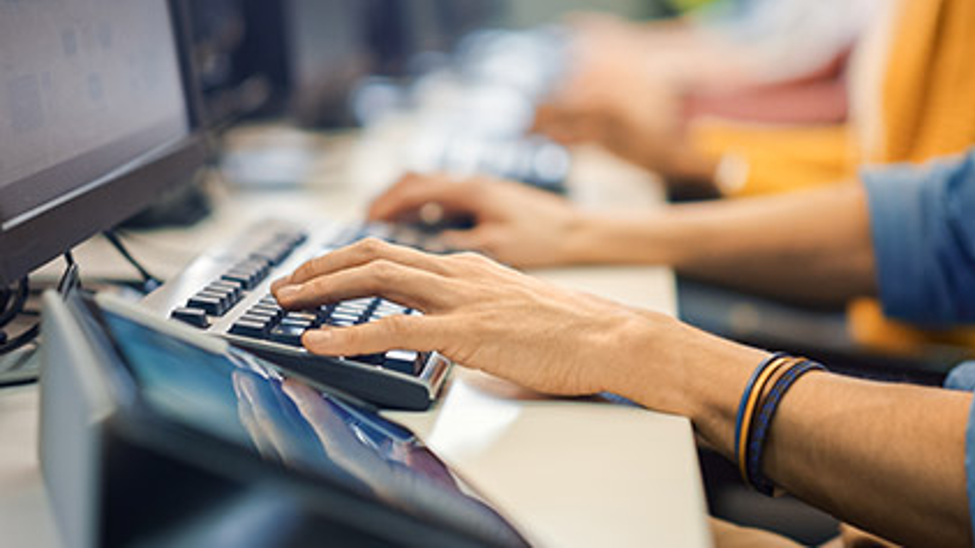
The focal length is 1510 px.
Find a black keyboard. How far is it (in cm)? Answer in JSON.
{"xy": [280, 331], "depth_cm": 85.6}
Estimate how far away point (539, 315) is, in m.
0.879
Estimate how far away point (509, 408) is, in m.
0.866
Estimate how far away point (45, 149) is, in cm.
88.7
